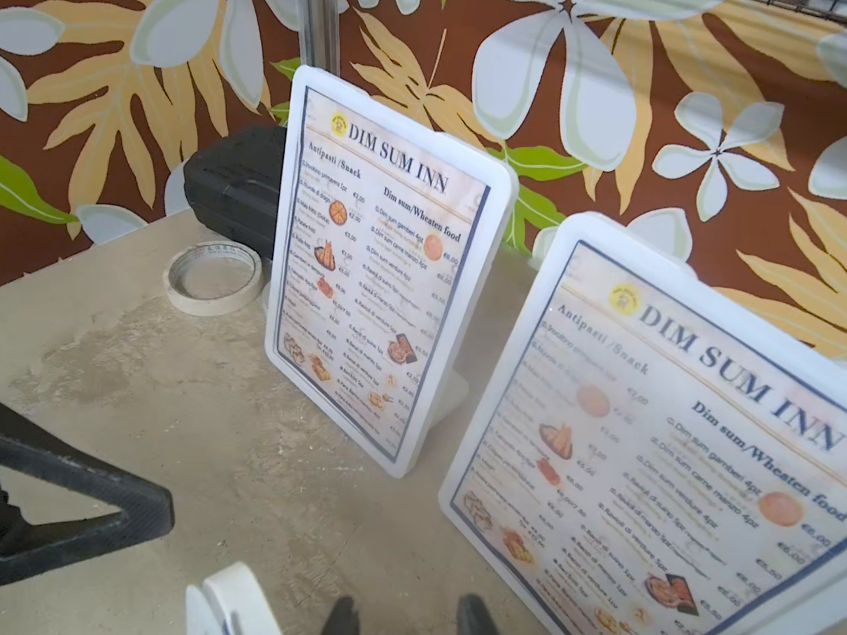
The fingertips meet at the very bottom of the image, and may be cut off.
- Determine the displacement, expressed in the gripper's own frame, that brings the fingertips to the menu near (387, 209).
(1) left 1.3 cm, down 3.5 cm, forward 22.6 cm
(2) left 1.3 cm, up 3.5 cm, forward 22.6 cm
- 2
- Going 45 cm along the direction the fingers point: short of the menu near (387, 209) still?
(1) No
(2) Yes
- 1
